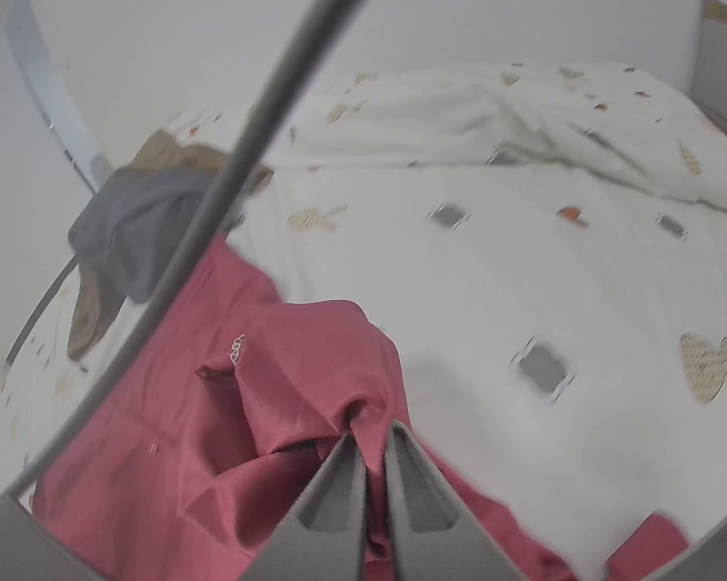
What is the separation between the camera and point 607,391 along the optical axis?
14.3 cm

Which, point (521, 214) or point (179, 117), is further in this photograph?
point (179, 117)

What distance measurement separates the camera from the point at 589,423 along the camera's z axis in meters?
0.14

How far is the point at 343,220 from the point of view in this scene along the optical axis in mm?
345

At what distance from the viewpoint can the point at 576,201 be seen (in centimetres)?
26.2

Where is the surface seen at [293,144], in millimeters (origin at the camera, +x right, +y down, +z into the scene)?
(-156, -318, 546)

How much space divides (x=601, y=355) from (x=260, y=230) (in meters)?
0.42

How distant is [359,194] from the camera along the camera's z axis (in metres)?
0.38

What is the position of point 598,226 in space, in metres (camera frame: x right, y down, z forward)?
(0.255, -0.070, 0.231)

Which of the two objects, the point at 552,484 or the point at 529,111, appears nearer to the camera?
the point at 552,484

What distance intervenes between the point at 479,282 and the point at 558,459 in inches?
6.05

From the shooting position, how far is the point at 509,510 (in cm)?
12.2

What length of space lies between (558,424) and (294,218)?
0.38 meters

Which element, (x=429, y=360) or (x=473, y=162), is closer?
(x=429, y=360)

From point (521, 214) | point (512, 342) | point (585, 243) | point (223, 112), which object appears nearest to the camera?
point (512, 342)

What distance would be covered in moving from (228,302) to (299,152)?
39.0 centimetres

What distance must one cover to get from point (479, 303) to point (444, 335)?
0.04 meters

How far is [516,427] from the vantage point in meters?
0.15

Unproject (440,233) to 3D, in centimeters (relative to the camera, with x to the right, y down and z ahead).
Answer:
(8.3, -6.1, 28.3)

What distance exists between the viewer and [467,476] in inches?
5.67

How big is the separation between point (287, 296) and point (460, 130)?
342mm

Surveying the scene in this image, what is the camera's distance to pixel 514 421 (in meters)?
0.15

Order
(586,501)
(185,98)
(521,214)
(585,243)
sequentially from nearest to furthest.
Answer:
(586,501)
(585,243)
(521,214)
(185,98)
